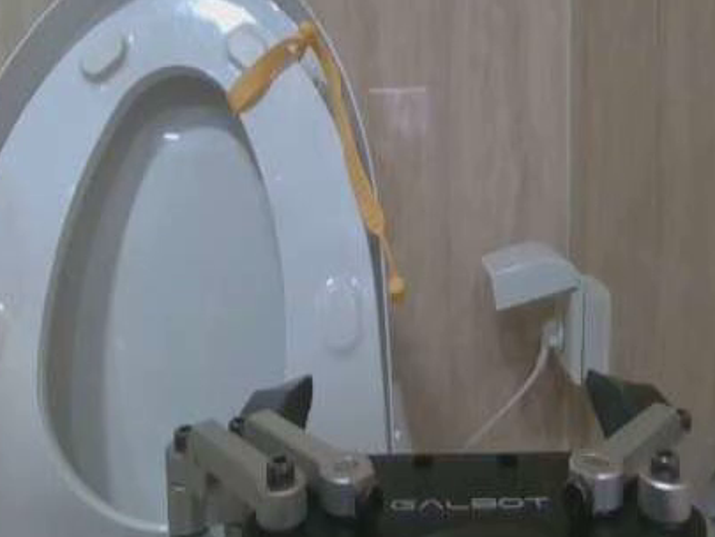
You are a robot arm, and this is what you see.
depth gap the lid @ (161, 297) vs point (701, 166) (metres) ... 0.086
point (230, 32) depth (from camera) (metres) ... 0.544
farther one between point (392, 76) and point (6, 75) ... point (392, 76)
point (551, 119) range from camera (metres) ... 0.815
camera-to-point (55, 285) distance (metres) ... 0.528
range to point (285, 133) (metres) ... 0.526
